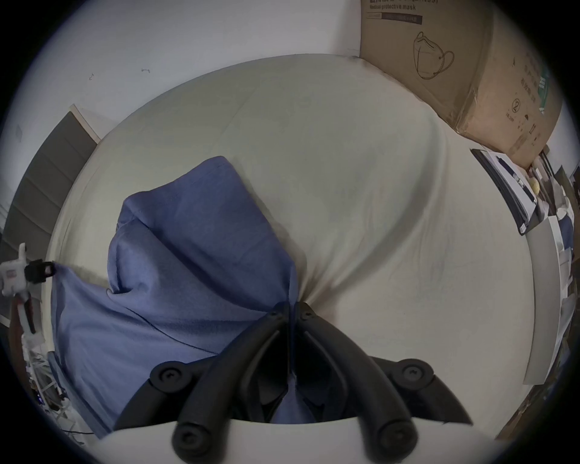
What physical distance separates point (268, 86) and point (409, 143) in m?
0.262

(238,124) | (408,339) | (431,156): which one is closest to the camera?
(408,339)

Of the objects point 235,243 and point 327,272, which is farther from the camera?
point 235,243

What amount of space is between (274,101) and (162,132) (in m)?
0.213

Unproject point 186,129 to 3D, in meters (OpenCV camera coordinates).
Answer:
(-0.162, -0.162, 0.207)

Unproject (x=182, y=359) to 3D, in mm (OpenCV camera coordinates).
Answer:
(-92, 108, 101)

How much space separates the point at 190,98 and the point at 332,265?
18.88 inches

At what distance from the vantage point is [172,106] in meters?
0.295

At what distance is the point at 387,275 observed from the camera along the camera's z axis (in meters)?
0.100

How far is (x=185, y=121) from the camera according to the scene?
0.225 meters

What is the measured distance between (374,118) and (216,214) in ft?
0.730

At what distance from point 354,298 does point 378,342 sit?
0.112 feet

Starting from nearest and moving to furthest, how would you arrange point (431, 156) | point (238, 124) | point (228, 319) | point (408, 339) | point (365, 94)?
point (408, 339), point (228, 319), point (431, 156), point (238, 124), point (365, 94)

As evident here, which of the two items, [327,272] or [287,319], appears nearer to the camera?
[287,319]

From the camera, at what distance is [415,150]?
5.76 inches

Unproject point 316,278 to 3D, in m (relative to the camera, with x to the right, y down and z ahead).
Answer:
(0.017, 0.029, 0.104)

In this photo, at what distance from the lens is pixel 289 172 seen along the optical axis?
0.142 m

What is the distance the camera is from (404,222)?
0.113 metres

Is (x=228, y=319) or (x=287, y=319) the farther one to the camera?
(x=228, y=319)

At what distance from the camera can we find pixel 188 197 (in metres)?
0.149

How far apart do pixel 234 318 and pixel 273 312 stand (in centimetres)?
4.6

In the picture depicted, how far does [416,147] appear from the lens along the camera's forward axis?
0.148m

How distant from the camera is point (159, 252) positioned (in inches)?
5.24
